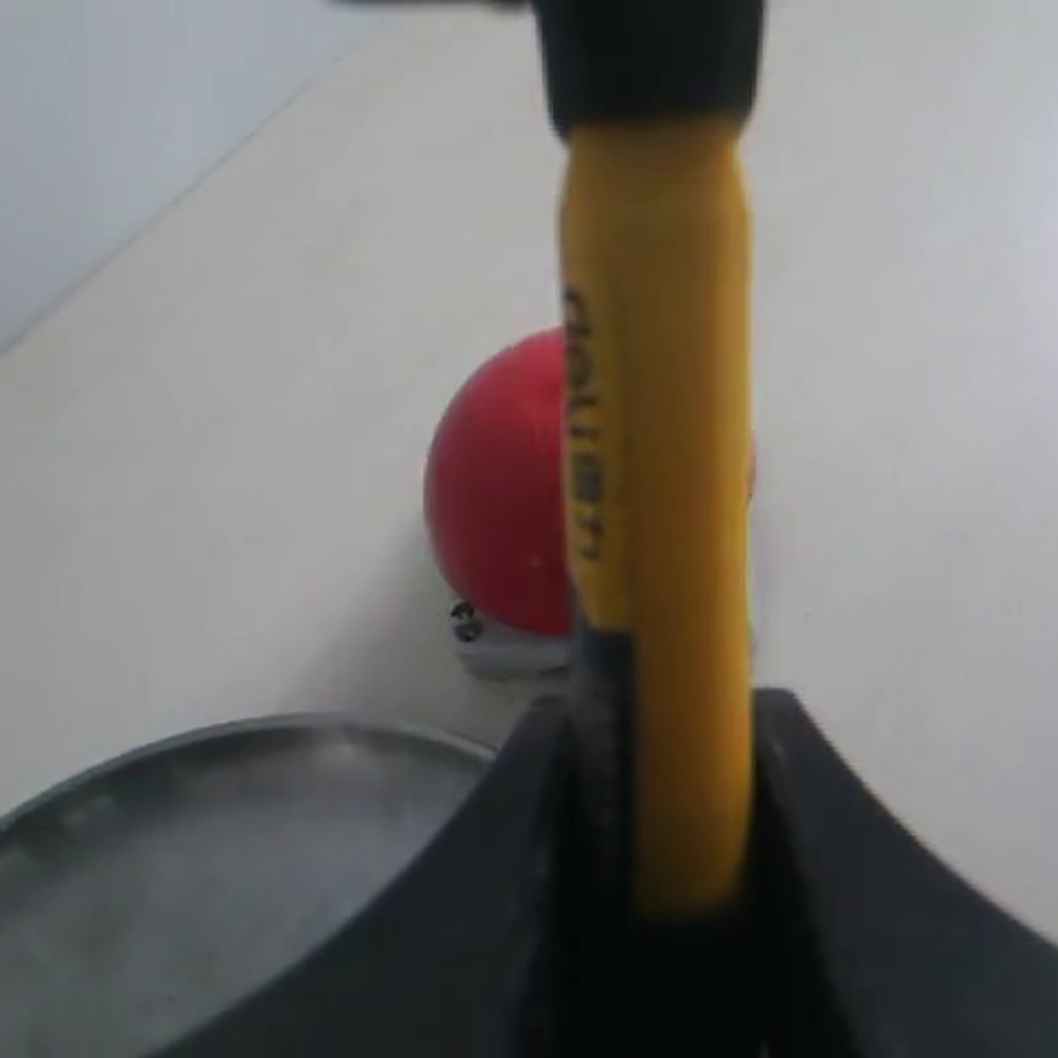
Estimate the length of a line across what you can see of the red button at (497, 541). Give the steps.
Real span ~ 8.7 cm
Edges: (491, 360), (502, 677)
Apparent span = sqrt((502 - 491)**2 + (677 - 360)**2) = 317 px
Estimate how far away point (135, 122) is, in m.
0.423
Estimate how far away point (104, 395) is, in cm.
39.3
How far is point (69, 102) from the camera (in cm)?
39.8
